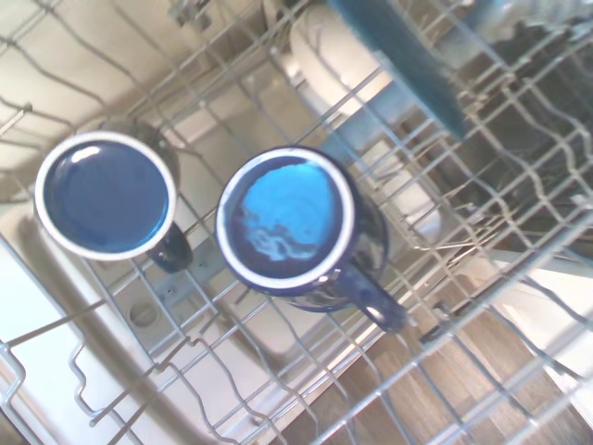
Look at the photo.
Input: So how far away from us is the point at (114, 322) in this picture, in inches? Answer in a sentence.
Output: The distance between the lens and the point at (114, 322) is 26 inches.
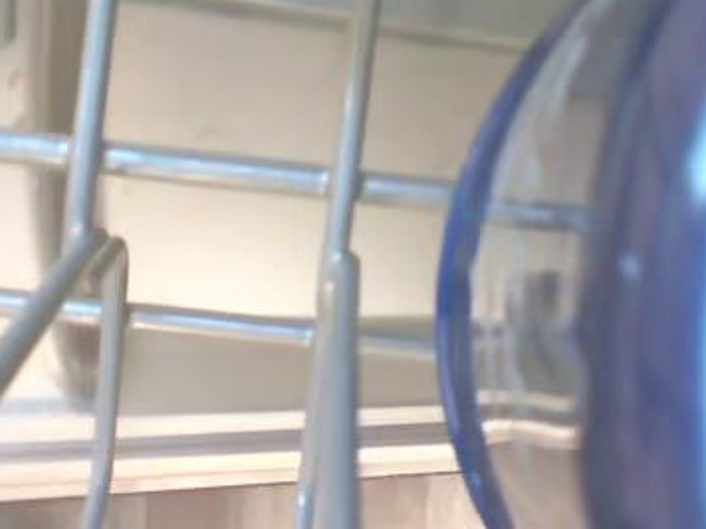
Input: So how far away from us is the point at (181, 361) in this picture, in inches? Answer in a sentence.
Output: The distance between the lens and the point at (181, 361) is 18 inches.
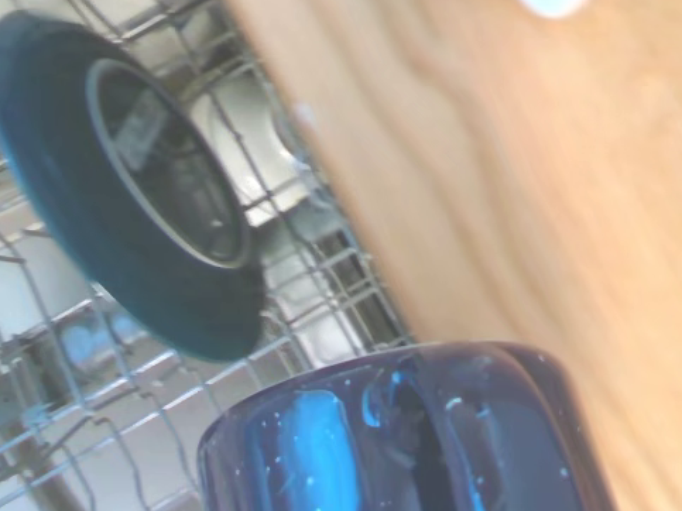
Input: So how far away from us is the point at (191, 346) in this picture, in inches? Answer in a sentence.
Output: The distance between the lens and the point at (191, 346) is 15 inches.
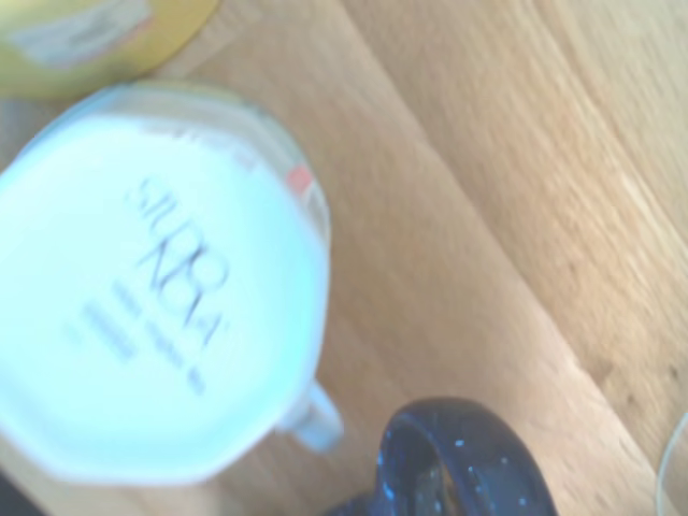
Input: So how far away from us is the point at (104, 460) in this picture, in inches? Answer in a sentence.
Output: The distance between the lens and the point at (104, 460) is 4 inches.
